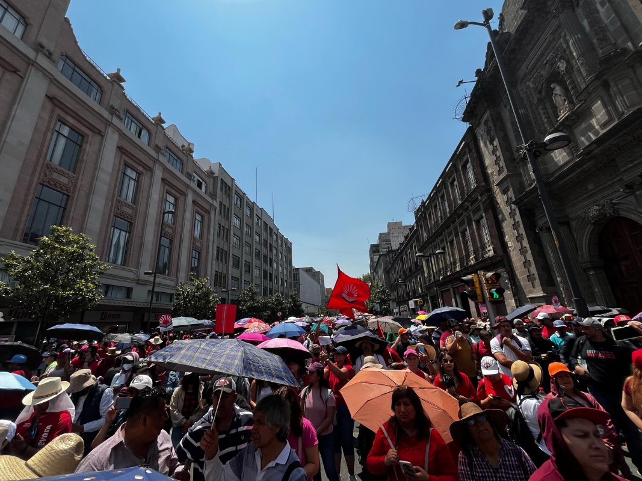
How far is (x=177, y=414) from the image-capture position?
4.45 metres

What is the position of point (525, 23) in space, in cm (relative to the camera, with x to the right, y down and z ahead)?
(1028, -1098, 1475)

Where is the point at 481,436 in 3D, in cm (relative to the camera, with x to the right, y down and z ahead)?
(144, 177, 261)

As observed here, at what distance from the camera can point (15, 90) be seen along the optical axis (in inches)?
670

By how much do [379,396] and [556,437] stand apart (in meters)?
1.72

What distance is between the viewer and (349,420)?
482cm

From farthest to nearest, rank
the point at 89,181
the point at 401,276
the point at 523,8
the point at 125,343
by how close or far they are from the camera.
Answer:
the point at 401,276, the point at 89,181, the point at 523,8, the point at 125,343

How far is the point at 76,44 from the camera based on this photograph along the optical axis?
72.3 feet

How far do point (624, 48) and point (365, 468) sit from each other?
1594cm

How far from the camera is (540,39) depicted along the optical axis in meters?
14.7

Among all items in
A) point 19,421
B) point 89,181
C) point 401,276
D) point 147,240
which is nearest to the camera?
point 19,421

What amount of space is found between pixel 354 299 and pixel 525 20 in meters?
16.7

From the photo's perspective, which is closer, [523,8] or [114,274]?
[523,8]

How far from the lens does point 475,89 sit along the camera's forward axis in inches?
720

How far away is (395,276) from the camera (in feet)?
180

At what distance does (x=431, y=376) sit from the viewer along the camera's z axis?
599 cm

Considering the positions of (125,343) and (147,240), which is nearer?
(125,343)

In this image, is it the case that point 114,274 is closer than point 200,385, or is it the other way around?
point 200,385

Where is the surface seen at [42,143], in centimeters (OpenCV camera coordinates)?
(-1893, -653, 1828)

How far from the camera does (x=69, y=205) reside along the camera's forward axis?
1986cm

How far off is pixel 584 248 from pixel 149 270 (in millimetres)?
31625

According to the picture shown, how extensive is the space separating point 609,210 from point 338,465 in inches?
537

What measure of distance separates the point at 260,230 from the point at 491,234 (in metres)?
45.2
